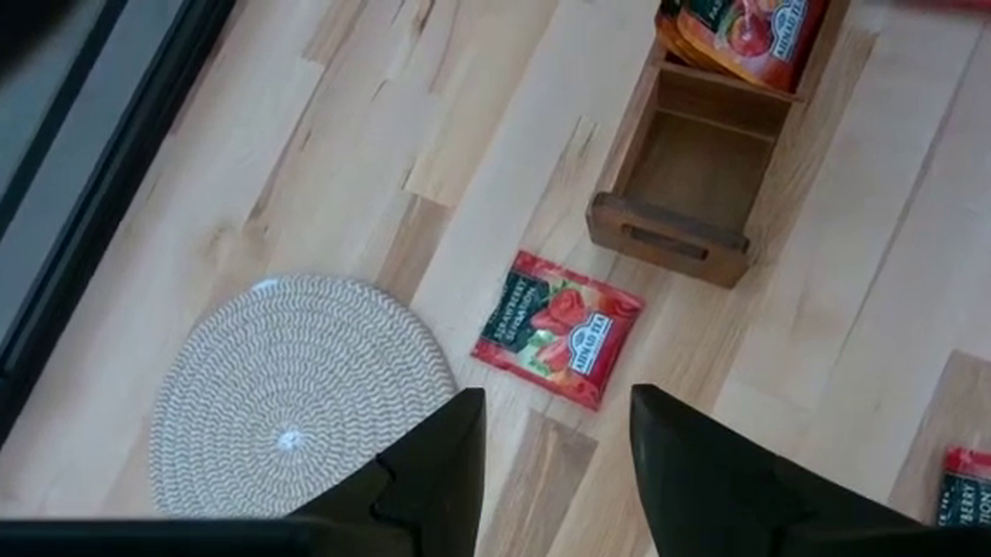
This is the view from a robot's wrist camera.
**Reading the objects left to right like words in a sentence, does the red sachet seen at (562, 319) come before or after the white woven disc? Format: JSON**
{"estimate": "after"}

**Starting at the middle of the photo, does the path to the white woven disc head towards or away from the right border? Format: JSON**
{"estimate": "away from"}

